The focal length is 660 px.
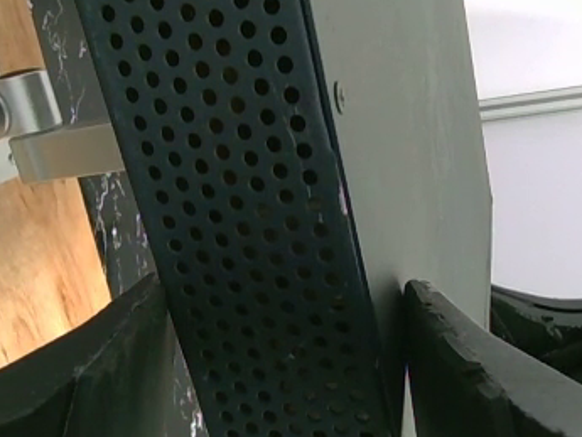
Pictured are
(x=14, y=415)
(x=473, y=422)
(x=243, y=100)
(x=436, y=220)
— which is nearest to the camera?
(x=14, y=415)

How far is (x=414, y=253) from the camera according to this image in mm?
174

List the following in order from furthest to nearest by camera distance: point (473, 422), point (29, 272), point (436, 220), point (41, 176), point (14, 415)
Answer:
point (29, 272)
point (41, 176)
point (436, 220)
point (473, 422)
point (14, 415)

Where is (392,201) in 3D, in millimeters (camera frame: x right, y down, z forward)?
(24, -4, 155)

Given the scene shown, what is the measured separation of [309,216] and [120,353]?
1.61 inches

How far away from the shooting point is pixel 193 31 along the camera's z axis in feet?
0.373

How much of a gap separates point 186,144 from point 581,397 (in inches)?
3.06

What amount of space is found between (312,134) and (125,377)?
1.99 inches

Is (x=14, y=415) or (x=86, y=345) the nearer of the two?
(x=14, y=415)

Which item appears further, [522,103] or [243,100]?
[522,103]

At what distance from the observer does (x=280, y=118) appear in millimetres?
115

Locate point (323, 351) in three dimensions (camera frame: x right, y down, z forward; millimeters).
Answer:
(6, 26, 130)

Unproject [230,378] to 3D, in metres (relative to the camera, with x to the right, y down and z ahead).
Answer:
(-0.013, 0.034, 0.139)

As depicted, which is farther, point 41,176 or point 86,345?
point 41,176

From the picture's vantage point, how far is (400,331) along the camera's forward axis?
0.476ft

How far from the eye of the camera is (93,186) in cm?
57.1

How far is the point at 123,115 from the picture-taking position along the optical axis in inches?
4.88

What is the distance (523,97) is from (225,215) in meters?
0.965

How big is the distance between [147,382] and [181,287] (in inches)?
0.90

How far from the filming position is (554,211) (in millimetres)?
990

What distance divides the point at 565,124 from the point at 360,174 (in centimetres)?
96.5

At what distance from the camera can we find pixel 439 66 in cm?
27.9

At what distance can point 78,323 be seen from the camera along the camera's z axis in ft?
1.687
